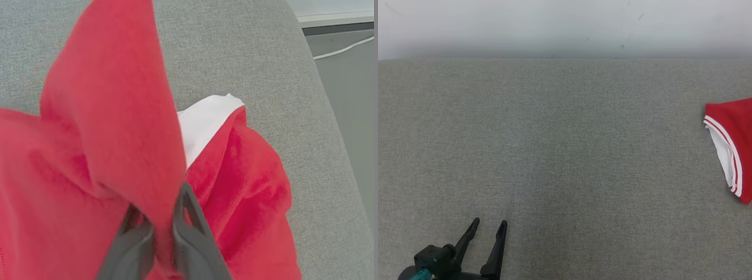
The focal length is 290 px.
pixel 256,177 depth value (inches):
8.2
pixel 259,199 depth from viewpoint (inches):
8.5
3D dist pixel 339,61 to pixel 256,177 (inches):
25.3
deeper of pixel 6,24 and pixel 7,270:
pixel 6,24
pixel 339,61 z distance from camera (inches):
28.5
